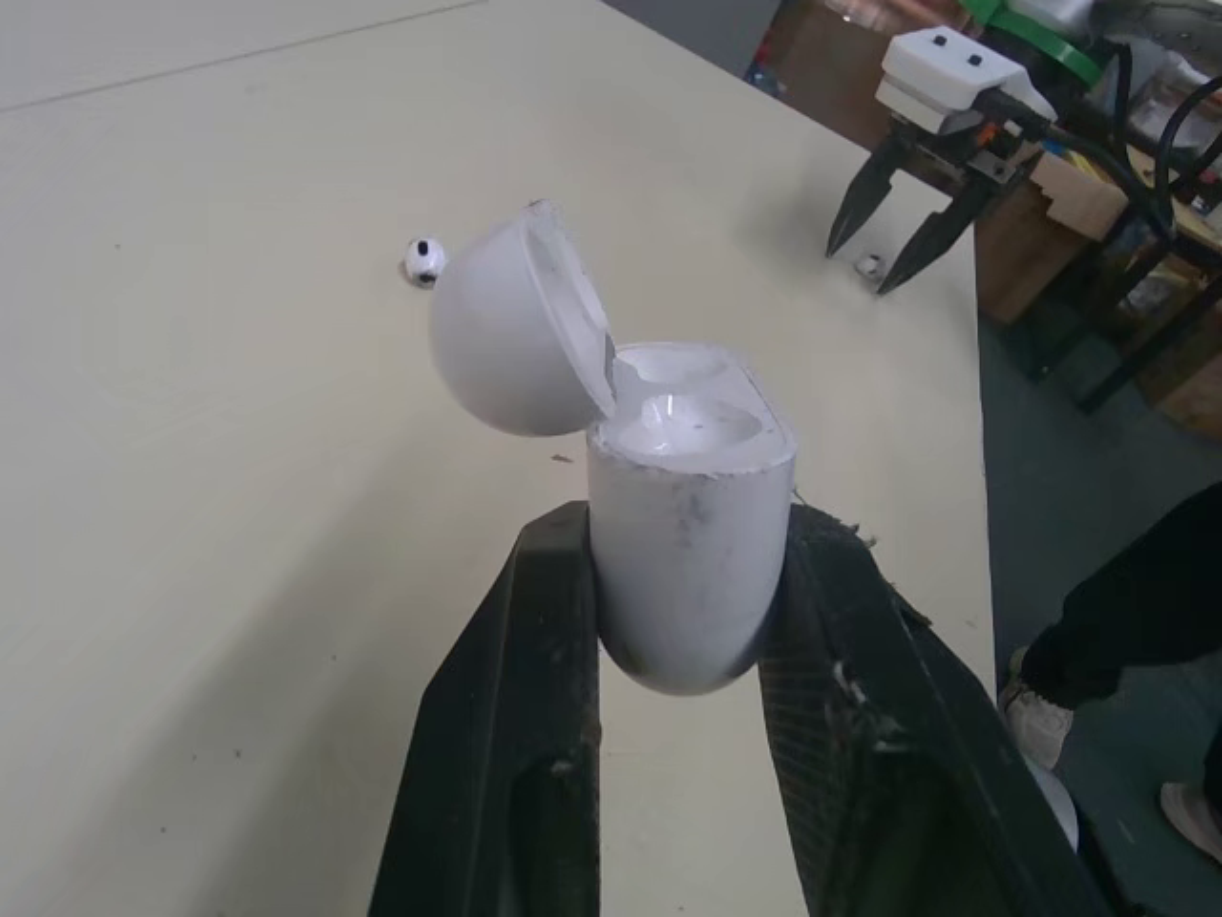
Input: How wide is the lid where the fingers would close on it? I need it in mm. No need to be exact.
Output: 17
